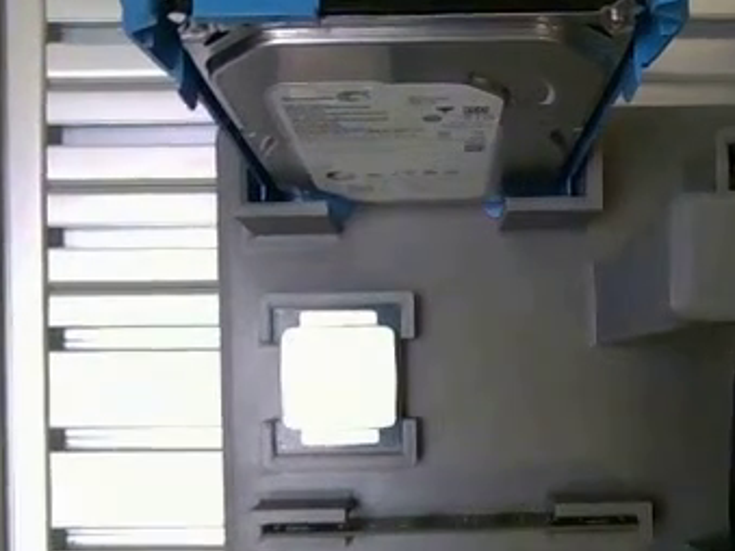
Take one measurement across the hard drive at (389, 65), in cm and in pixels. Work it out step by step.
Real span ≈ 11.1 cm
Endpoints: (161, 65), (645, 65)
Span in the image = 645 − 161 = 484 px
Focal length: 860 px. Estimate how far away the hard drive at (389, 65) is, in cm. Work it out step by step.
Distance = focal length × real span ÷ span in the image = 860 × 11.1 ÷ 484 = 19.7 cm
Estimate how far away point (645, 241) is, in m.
0.231
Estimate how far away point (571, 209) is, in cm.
28.8
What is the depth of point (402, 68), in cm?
19.6
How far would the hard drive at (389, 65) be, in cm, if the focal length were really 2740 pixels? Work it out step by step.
Distance = focal length × real span ÷ span in the image = 2740 × 11.1 ÷ 484 = 62.8 cm
